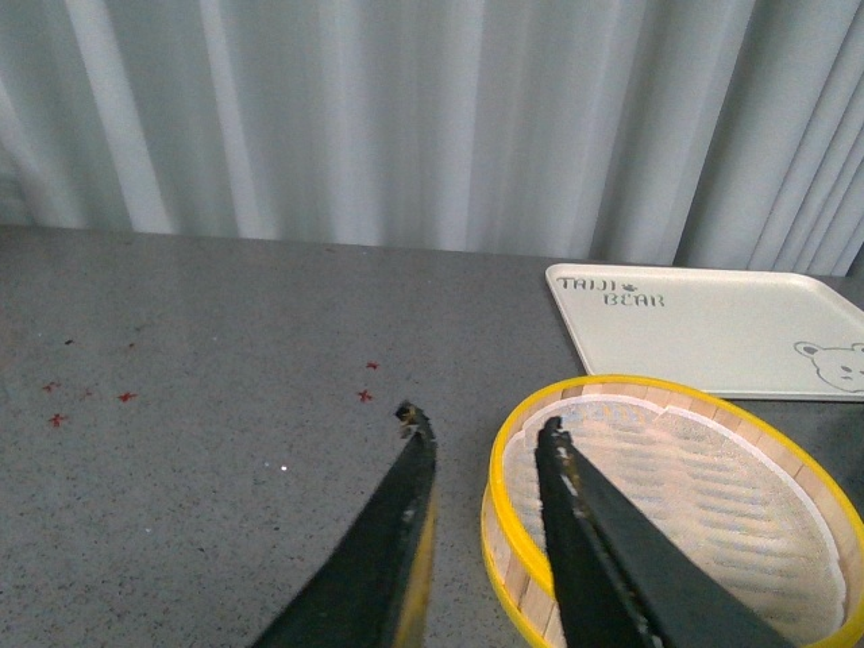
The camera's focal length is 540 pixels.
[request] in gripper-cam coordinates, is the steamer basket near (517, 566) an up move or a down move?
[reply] down
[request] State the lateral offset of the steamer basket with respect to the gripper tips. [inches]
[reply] right: 1.5 inches
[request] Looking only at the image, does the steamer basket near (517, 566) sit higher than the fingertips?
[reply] no
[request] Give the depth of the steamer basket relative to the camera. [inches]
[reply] 11.5 inches
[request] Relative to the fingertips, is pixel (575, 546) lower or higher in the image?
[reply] lower
